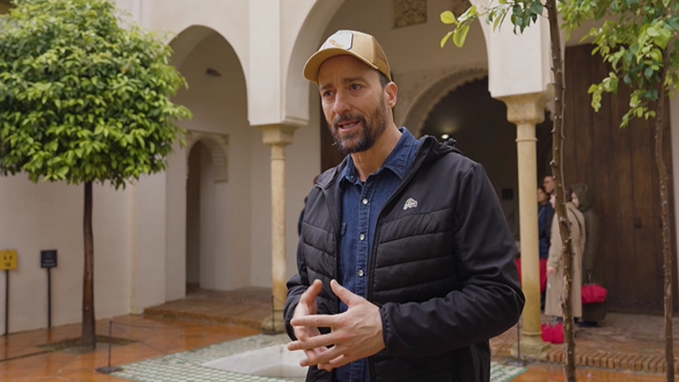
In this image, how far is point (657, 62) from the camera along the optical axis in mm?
3854

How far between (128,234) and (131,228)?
0.10 metres

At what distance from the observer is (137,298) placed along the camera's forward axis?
9.73m

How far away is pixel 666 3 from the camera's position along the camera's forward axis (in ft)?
11.1

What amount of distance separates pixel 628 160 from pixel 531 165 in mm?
2349

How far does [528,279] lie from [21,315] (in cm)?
632

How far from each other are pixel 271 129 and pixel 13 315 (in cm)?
401

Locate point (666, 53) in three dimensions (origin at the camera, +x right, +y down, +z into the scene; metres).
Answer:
(2.00, -0.84, 3.87)

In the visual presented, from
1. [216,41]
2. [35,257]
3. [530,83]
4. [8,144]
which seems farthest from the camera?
[216,41]

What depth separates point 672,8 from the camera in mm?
3706

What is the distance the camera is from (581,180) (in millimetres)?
8204

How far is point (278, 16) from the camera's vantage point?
8.04 meters

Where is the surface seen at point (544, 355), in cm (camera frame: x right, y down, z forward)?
(194, 155, 610)

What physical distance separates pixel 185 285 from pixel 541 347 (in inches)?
276

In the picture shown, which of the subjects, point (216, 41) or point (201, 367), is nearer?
point (201, 367)

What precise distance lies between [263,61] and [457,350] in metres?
6.97

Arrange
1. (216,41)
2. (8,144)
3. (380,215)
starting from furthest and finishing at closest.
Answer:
(216,41), (8,144), (380,215)

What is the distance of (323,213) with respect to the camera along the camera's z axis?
1897 millimetres

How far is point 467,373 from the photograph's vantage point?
5.29 feet

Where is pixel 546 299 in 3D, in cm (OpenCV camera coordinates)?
(227, 120, 708)

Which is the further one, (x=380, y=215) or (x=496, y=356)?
(x=496, y=356)

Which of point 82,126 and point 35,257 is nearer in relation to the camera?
point 82,126

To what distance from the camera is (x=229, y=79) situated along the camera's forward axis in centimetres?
1142
